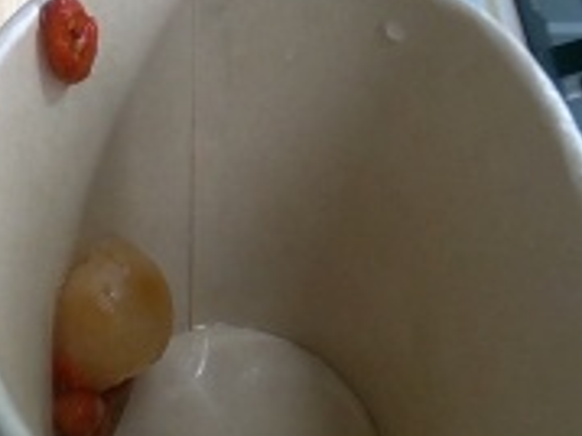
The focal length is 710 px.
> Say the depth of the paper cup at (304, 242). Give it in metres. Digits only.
0.139
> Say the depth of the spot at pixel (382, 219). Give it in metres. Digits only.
0.120
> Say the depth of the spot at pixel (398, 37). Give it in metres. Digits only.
0.102
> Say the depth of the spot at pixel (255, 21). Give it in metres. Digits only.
0.111
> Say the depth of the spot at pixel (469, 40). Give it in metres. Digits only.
0.094
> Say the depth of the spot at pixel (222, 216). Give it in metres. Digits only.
0.141
